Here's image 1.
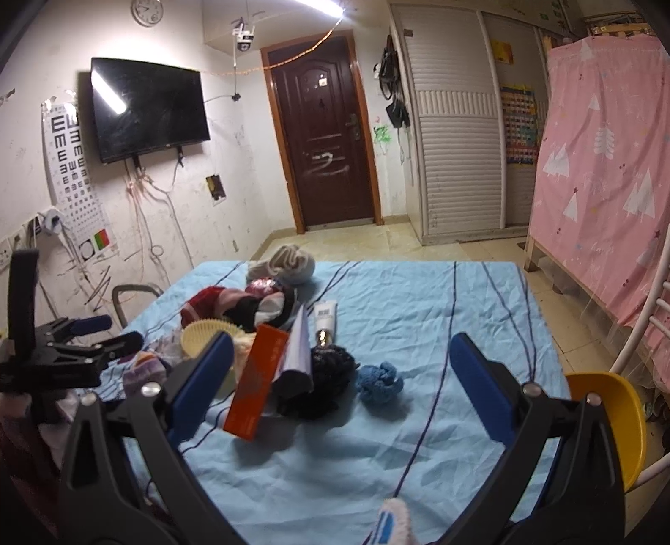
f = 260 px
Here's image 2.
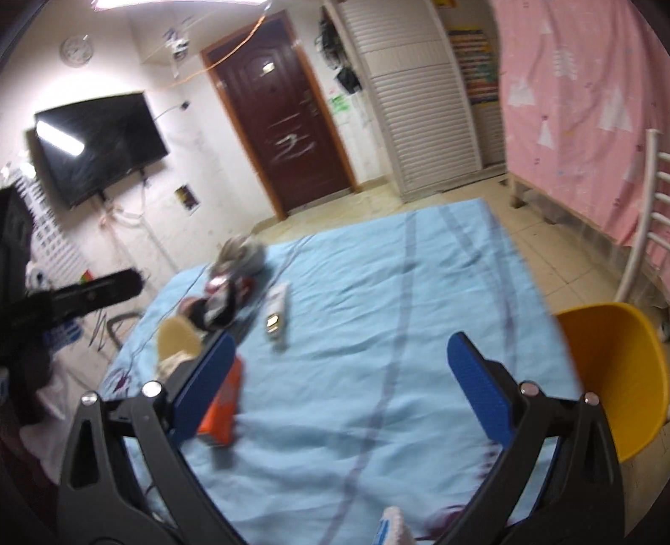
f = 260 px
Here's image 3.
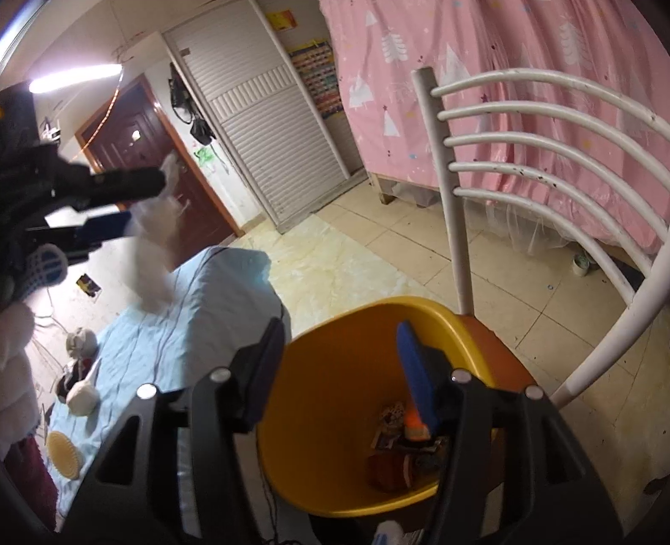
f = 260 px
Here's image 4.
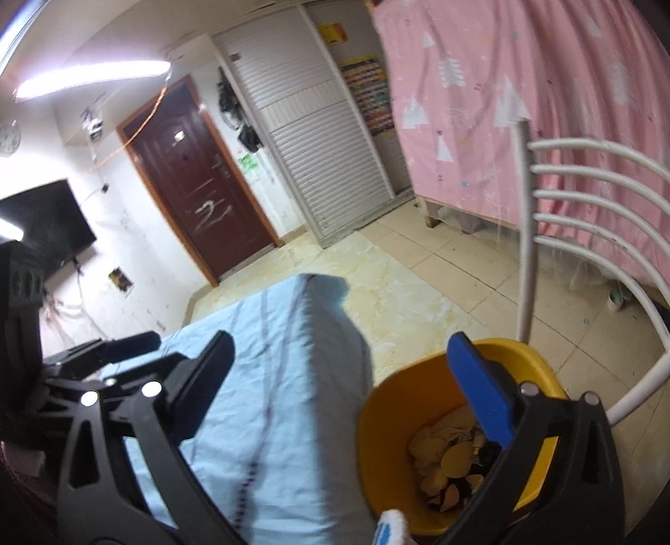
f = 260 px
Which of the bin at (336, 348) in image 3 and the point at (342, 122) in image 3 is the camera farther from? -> the point at (342, 122) in image 3
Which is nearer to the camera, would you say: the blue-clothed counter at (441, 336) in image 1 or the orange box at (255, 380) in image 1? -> the orange box
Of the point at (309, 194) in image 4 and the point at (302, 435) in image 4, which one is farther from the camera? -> the point at (309, 194) in image 4
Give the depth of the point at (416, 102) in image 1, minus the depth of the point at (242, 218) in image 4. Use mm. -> -951 mm
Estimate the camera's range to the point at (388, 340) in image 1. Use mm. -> 251 mm
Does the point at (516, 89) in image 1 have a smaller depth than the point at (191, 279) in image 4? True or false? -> true
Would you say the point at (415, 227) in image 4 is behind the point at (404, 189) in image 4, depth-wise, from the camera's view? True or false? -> false
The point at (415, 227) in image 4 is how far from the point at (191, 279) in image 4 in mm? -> 2271 mm
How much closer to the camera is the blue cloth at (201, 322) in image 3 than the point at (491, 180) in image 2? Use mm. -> 1572 mm
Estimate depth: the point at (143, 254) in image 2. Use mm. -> 1134 mm
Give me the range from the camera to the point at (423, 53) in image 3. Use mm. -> 760 mm
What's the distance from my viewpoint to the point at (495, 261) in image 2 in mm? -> 207 mm
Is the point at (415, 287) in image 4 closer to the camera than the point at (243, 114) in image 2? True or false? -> true
